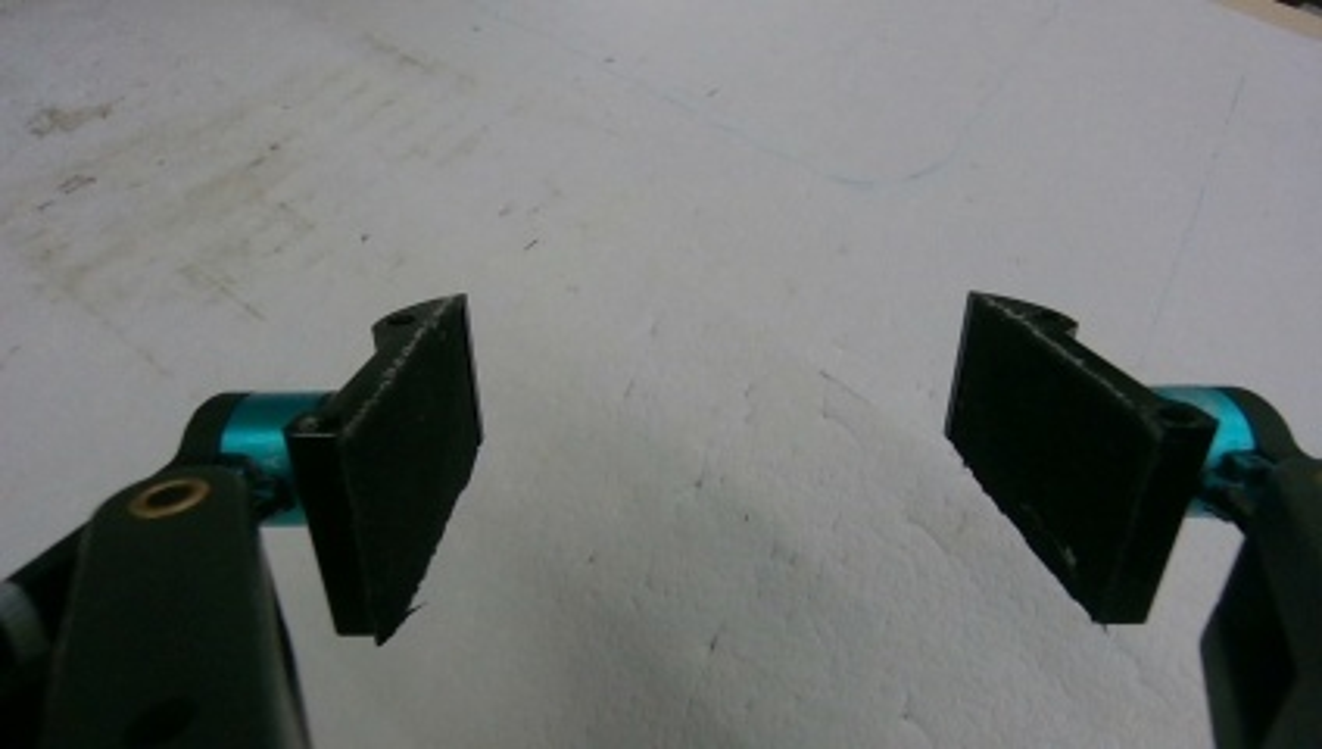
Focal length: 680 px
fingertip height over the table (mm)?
39

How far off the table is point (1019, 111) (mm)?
0

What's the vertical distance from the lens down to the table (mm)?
137

